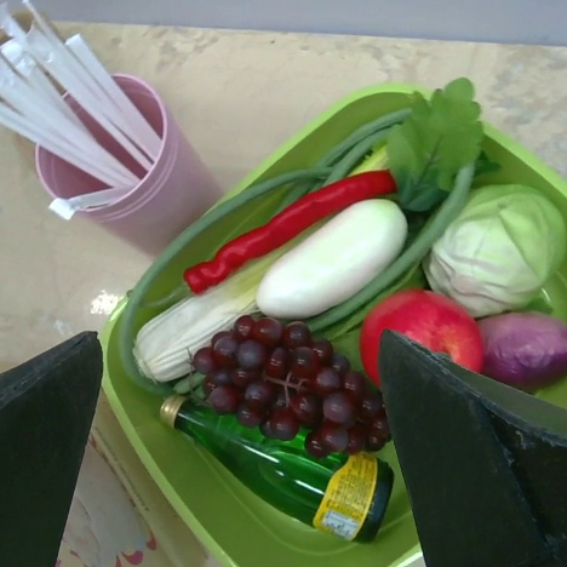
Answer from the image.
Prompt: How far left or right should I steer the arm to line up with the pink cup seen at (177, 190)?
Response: left: 4.8 cm

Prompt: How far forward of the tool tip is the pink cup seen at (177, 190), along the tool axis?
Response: 20.3 cm

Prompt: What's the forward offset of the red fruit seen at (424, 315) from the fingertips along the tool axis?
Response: 9.5 cm

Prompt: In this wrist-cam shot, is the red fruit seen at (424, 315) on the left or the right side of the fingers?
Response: right

